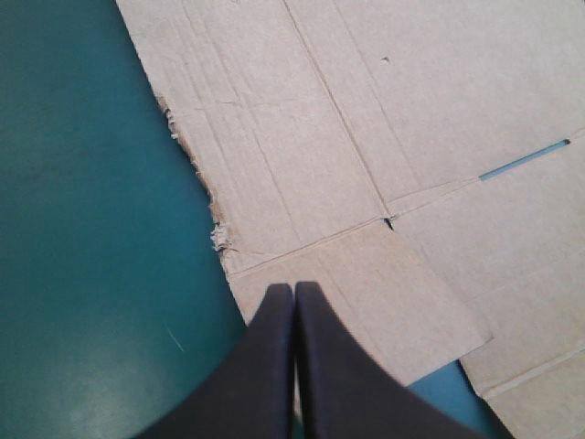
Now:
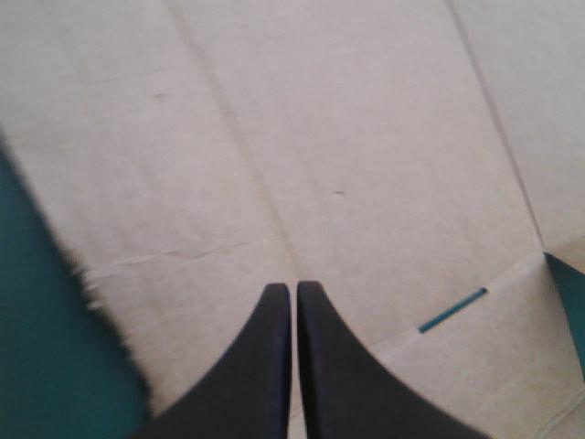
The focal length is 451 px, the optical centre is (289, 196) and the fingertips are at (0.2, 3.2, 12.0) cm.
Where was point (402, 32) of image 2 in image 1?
out of view
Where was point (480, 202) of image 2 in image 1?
[551, 56]
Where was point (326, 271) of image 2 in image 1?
[372, 123]
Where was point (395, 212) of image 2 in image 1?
[445, 71]
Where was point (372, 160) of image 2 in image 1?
[418, 29]
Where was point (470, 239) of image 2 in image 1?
[542, 91]
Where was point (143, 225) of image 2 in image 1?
[211, 83]
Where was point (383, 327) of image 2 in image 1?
[435, 174]
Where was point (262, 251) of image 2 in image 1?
[308, 106]
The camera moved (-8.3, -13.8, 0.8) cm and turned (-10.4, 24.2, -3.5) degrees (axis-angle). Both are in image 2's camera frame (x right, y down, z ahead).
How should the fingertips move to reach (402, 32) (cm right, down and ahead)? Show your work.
Same point in image 1: out of view, so can't triangulate
Depth: about 28.6 cm
Right of the camera = (x - centre x) * depth / focal length = (402 - 289) * 28.6 / 451 = 7.2 cm
Down from the camera = (y - centre y) * depth / focal length = (32 - 196) * 28.6 / 451 = -10.4 cm
From the fingertips = (right, down, depth) - fingertips = (7.2, -10.4, 28.6) - (0.2, 3.2, 12.0) = (7.0, -13.6, 16.6) cm
Would the fingertips close on that exact spot? no
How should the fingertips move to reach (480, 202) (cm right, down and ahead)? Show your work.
Same point in image 1: (551, 56)
Lens distortion: small
With the camera's turn undone = (551, 56) rotated by (10.4, -24.2, 3.5) degrees = (354, -3)
Disparity in y = -3 - 202 = -205 px
Pixels from centre = -3 - 196 = -199 px
Depth = (focal length * move down - pixels from centre * move ahead) / disparity = (451 * (-13.8) - (-199) * 0.8) / (-205) = (-6223.8 - (-159.2)) / (-205) = -6064.6 / (-205) = 29.6 cm
Right of the camera = (x - centre x) * depth / focal length = (480 - 289) * 29.6 / 451 = 12.5 cm
Down from the camera = (y - centre y) * depth / focal length = (202 - 196) * 29.6 / 451 = 0.4 cm
From the fingertips = (right, down, depth) - fingertips = (12.5, 0.4, 29.6) - (0.2, 3.2, 12.0) = (12.3, -2.8, 17.6) cm
Would the fingertips close on that exact spot? no
